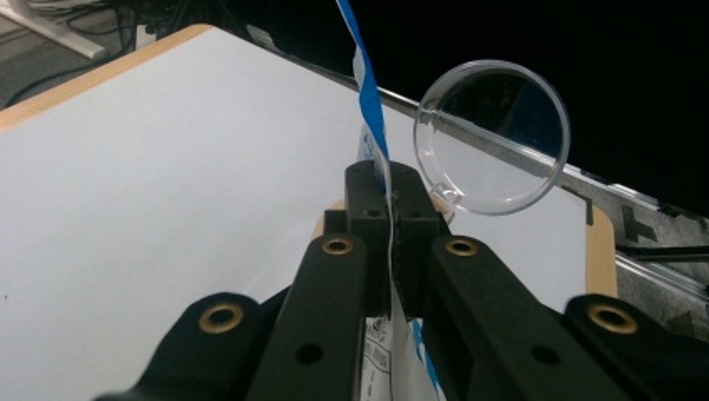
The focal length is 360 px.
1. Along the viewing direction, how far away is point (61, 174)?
I'd say 11.3 in.
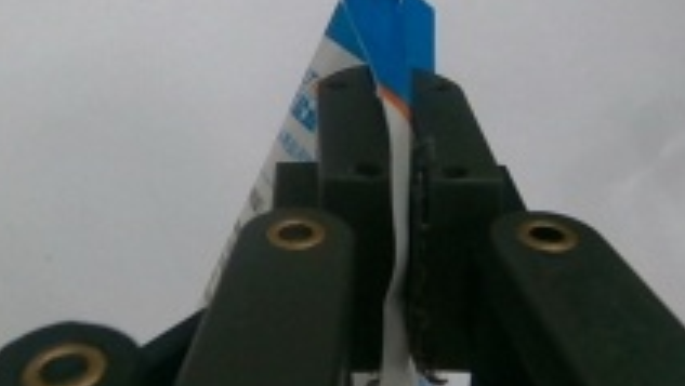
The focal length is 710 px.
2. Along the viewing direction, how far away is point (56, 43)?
I'd say 11.2 in.
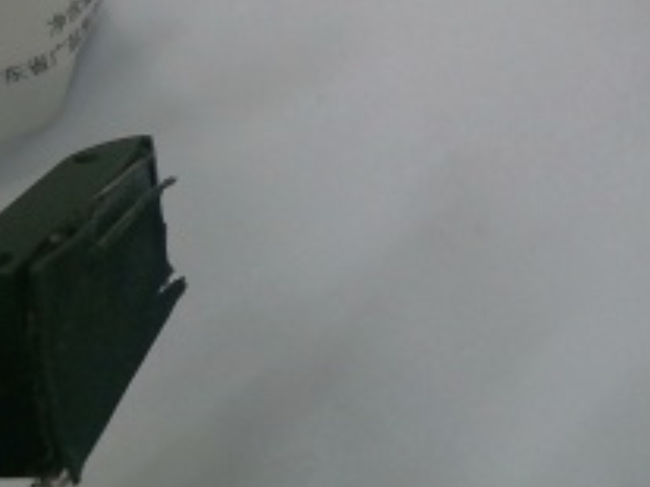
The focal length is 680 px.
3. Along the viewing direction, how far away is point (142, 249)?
I'd say 3.9 in.
